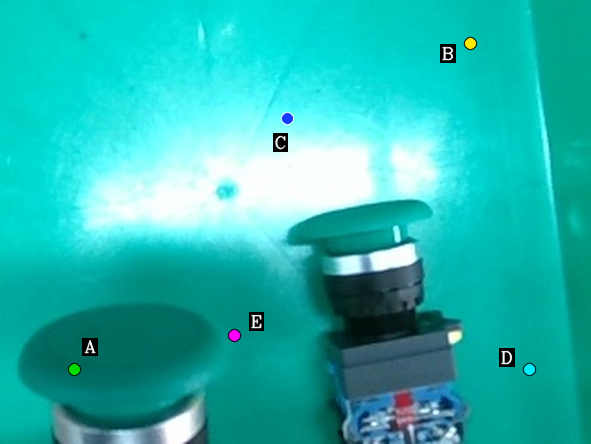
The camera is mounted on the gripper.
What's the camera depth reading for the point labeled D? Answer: Approximately 0.245 m
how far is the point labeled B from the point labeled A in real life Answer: Approximately 0.175 m
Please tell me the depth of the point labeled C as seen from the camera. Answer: Approximately 0.237 m
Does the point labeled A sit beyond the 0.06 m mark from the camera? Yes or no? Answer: Yes
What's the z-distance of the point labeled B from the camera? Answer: Approximately 0.244 m
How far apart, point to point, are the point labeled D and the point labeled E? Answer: Approximately 0.098 m
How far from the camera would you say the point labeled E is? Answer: Approximately 0.235 m
